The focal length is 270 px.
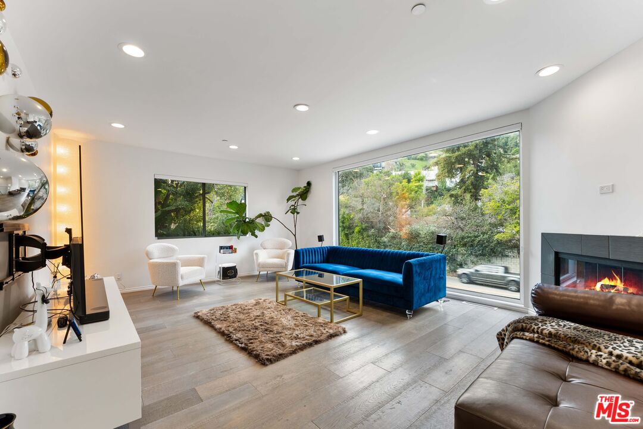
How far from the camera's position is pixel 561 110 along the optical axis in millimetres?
2957

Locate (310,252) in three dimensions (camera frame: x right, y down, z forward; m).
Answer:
(-0.21, 0.74, 5.25)

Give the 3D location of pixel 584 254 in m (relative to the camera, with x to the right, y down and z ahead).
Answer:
(2.55, 0.39, 2.64)

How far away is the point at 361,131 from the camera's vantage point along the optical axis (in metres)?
4.23

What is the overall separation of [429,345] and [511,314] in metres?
1.61

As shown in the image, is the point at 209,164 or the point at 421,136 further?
the point at 209,164

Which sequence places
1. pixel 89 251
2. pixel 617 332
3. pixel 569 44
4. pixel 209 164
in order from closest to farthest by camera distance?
1. pixel 617 332
2. pixel 569 44
3. pixel 89 251
4. pixel 209 164

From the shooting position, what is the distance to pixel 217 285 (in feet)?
17.6

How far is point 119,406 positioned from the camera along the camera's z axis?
1.31 m

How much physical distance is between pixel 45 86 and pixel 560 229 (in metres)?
5.58

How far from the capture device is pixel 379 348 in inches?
104

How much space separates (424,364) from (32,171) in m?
2.81

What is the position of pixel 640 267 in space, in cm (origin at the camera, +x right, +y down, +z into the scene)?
(254, 42, 217)

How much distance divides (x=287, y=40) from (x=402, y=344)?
9.50 ft

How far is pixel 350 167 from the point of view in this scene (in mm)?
5949

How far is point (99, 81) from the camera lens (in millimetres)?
2635

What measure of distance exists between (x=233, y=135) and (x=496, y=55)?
3.51m

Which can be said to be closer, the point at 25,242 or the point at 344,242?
the point at 25,242

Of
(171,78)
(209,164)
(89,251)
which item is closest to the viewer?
(171,78)

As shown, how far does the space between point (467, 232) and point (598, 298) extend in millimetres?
2463

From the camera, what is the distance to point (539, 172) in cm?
331

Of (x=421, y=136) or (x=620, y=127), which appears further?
(x=421, y=136)

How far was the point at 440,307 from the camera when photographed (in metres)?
3.88
